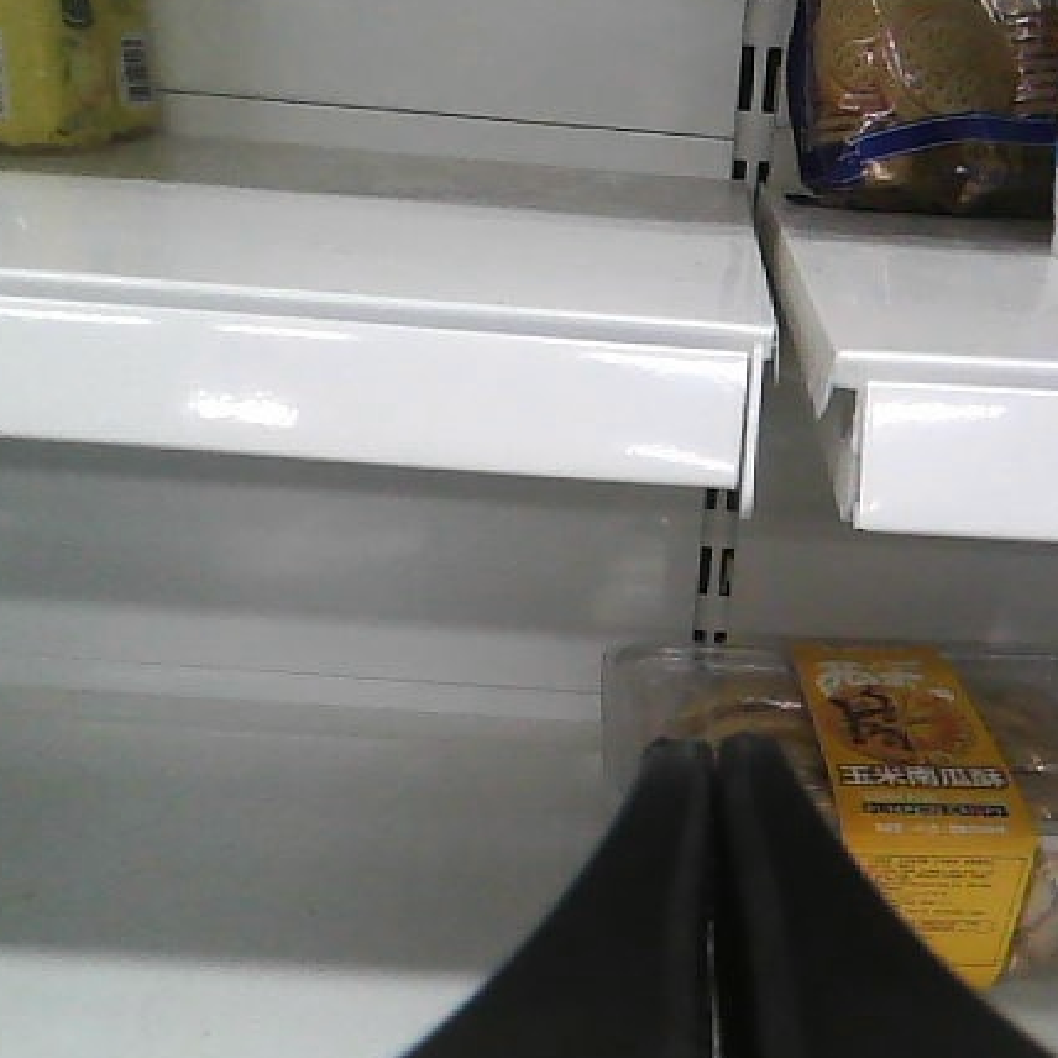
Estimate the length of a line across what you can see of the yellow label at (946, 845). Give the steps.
Real span ≈ 16.2 cm
Edges: (846, 645), (1005, 963)
Span in the image = √((1005 - 846)² + (963 - 645)²) = 356 px
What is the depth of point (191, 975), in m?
0.48
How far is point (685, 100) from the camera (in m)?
0.56
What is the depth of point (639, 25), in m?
0.55
